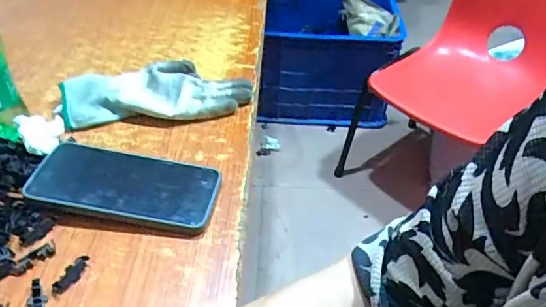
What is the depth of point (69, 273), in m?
0.380
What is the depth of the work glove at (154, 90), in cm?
56.1
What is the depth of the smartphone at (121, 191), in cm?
45.0
